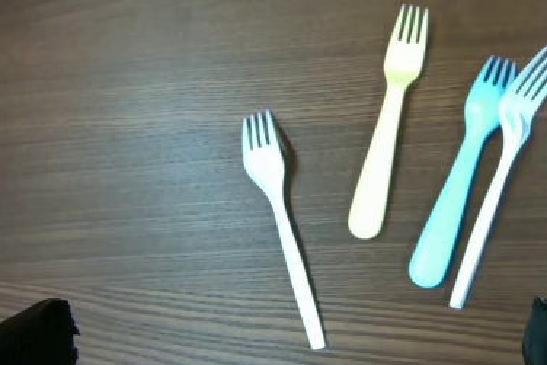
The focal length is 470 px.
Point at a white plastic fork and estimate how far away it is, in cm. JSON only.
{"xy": [264, 162], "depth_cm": 32.7}
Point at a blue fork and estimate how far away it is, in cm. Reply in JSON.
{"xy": [435, 247], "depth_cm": 29.9}
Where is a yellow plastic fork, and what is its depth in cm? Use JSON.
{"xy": [409, 35], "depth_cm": 32.9}
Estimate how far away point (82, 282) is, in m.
0.361
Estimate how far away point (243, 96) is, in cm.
35.5
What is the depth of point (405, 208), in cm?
31.3
